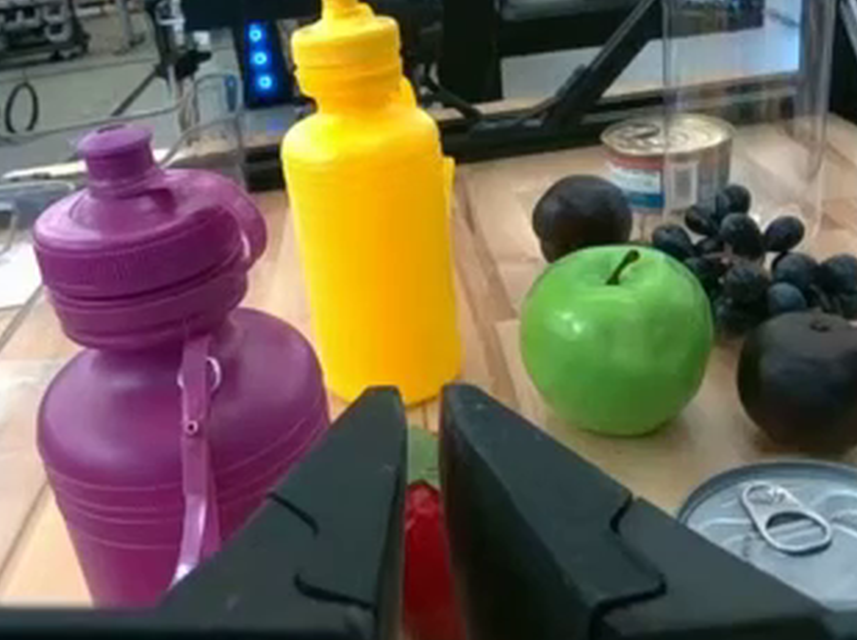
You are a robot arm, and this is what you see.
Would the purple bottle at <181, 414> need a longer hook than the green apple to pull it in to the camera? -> no
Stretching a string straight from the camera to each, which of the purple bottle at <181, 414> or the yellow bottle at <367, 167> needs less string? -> the purple bottle
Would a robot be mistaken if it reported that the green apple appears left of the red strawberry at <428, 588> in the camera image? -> yes
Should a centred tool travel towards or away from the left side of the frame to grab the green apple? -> away from
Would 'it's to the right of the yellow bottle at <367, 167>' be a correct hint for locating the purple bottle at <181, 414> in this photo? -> no
